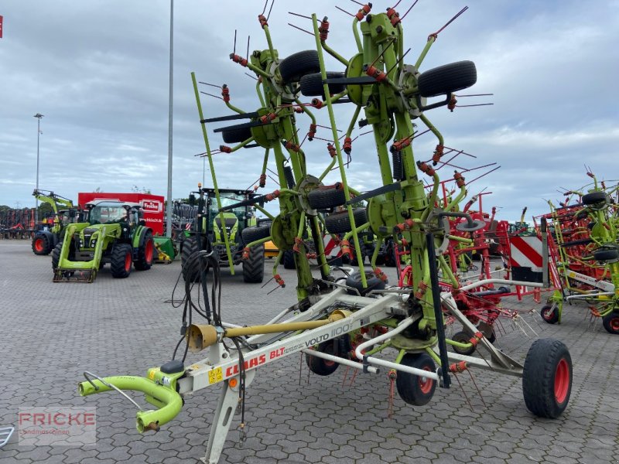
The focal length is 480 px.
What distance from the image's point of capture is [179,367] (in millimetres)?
2898

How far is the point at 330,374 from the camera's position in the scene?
17.1 feet

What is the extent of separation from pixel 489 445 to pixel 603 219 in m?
6.40

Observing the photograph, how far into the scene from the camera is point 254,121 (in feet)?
15.4

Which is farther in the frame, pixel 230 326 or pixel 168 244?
pixel 168 244

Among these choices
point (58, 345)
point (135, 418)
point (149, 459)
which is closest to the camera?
point (149, 459)

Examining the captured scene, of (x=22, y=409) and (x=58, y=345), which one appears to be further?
(x=58, y=345)

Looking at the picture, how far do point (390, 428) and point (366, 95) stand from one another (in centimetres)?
282

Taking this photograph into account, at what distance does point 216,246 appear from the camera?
12711 millimetres

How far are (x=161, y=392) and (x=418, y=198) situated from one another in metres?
2.54

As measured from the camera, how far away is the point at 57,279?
41.6ft

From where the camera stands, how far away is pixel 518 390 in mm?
4844

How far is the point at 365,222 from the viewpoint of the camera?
476cm

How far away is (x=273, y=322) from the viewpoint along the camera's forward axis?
4.44m

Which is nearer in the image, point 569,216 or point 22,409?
point 22,409

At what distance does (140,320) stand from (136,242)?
304 inches

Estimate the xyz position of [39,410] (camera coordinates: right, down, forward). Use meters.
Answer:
(-2.34, 1.55, 4.14)

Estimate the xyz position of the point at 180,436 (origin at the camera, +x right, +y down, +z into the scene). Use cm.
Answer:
(-99, 158, 368)

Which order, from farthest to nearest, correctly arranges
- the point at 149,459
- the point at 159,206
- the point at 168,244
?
the point at 159,206, the point at 168,244, the point at 149,459

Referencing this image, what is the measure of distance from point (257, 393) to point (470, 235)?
399cm

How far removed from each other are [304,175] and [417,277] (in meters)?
1.49

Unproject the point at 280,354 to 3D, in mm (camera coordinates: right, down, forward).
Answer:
(-202, 853, 3318)

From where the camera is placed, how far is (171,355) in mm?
5836
